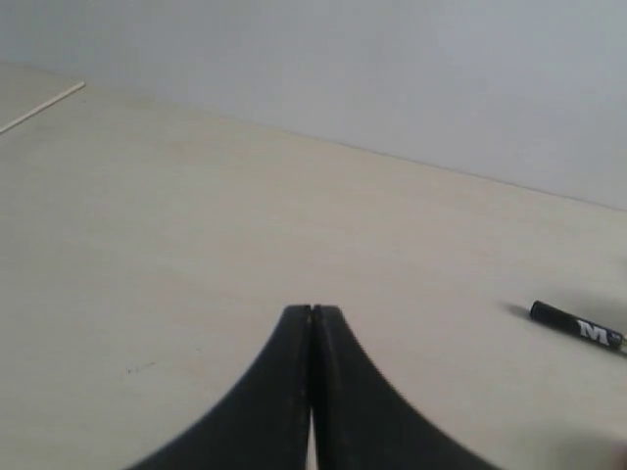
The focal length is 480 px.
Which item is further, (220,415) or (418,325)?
(418,325)

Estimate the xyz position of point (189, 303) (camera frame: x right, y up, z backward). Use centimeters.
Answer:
(-9.4, -7.0, -37.4)

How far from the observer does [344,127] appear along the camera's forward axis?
2.170 feet

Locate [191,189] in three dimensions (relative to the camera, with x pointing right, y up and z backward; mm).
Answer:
(-126, 25, -505)

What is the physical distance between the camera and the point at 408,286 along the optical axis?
0.443 m

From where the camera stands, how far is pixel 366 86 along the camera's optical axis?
626 mm

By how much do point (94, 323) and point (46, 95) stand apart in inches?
15.64

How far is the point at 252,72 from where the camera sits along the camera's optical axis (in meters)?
0.634

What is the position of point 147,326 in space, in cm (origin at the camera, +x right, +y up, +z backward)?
(-11.8, -8.1, -34.7)

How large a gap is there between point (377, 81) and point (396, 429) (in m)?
0.593

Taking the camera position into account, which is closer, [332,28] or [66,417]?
[66,417]

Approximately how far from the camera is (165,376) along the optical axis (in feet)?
1.040

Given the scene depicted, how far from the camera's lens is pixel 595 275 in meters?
0.521

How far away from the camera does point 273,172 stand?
569 millimetres

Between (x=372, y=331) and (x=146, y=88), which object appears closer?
(x=372, y=331)

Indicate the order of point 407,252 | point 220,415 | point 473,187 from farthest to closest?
point 473,187
point 407,252
point 220,415

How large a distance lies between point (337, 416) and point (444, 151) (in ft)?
2.061

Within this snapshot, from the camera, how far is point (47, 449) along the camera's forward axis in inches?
10.41

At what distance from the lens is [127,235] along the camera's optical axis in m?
0.426

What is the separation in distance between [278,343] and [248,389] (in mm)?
17

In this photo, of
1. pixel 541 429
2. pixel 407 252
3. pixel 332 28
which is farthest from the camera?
pixel 332 28

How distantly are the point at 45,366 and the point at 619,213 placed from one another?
27.29 inches

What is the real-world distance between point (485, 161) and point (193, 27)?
0.422 m
